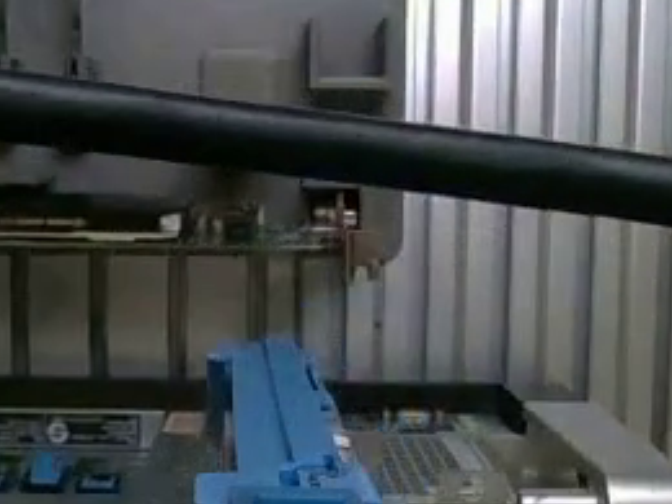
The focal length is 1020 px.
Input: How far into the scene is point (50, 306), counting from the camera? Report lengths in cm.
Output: Approximately 49.3 centimeters.
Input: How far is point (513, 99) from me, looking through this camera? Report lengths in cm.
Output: Roughly 50.7 centimeters.
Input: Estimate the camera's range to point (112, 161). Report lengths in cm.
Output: Somewhere near 48.4 centimeters.
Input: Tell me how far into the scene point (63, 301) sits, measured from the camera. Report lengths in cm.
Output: It's 49.4 centimeters away.
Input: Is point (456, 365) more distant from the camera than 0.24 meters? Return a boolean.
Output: True
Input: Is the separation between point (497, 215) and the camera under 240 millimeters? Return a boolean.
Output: False
